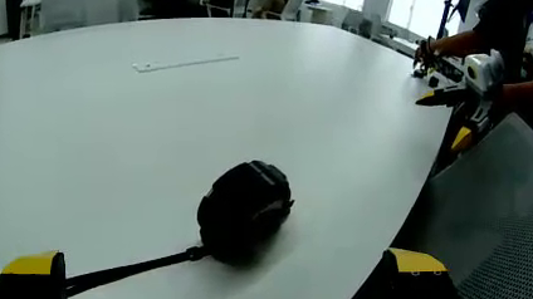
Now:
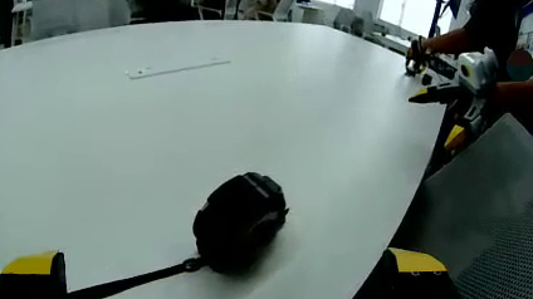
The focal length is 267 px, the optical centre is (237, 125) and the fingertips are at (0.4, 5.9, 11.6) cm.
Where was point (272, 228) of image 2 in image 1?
[276, 218]
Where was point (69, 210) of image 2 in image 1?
[73, 200]
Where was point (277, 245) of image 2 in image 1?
[281, 236]
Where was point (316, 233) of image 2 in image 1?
[321, 225]
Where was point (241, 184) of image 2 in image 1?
[247, 170]
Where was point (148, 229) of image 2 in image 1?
[152, 217]
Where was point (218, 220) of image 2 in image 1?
[222, 207]
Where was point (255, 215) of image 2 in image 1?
[260, 203]
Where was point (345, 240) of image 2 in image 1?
[350, 234]
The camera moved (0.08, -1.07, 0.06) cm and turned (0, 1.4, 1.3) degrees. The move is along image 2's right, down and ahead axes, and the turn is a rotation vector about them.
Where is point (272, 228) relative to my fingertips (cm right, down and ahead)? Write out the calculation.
In image 1: (276, 218)
Lens distortion: too large to triangulate
Depth ≈ 23.3 cm
Right of the camera ≈ 3.2 cm
Down from the camera ≈ 9.6 cm
From the fingertips = (right, down, depth) - fingertips = (3.2, 9.6, 23.3) - (0.4, 5.9, 11.6) = (2.8, 3.7, 11.7) cm
Between the fingers? no
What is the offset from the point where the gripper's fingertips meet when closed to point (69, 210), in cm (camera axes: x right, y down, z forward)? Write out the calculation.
In image 1: (73, 200)
Lens distortion: too large to triangulate
Depth ≈ 25.4 cm
Right of the camera ≈ -19.5 cm
Down from the camera ≈ 9.9 cm
From the fingertips = (right, down, depth) - fingertips = (-19.5, 9.9, 25.4) - (0.4, 5.9, 11.6) = (-19.9, 4.0, 13.8) cm
Between the fingers? no
